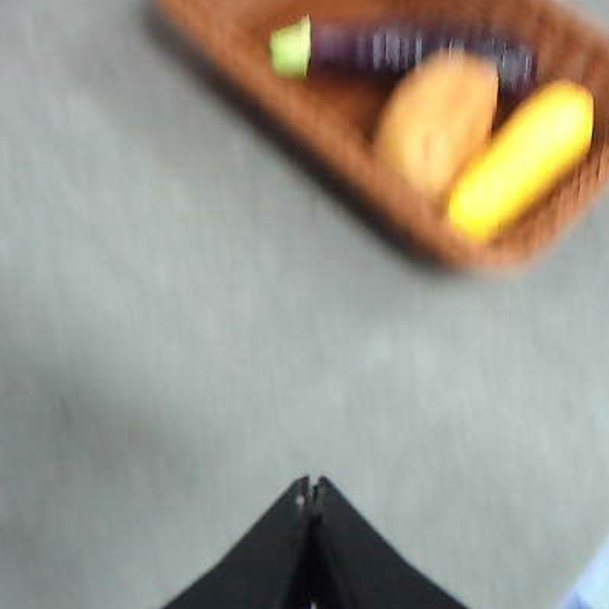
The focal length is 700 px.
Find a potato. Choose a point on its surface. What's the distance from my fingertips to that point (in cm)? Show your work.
Where the fingertips would meet: pixel (311, 500), depth ≈ 13.3 cm
Potato: pixel (434, 123), depth ≈ 41.2 cm
Ahead = object depth − fingertip depth = 41.2 − 13.3 = 27.9 cm
Right of the fingertips ≈ 7.2 cm
Down from the fingertips ≈ -16.6 cm
Distance = √(ahead² + right² + down²) = √(27.9² + 7.2² + (-16.6)²) = 33.3 cm
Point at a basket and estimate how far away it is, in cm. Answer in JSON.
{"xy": [319, 120], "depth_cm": 41.0}
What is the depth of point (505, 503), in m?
0.38
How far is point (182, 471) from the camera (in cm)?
36.8
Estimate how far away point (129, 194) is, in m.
0.44
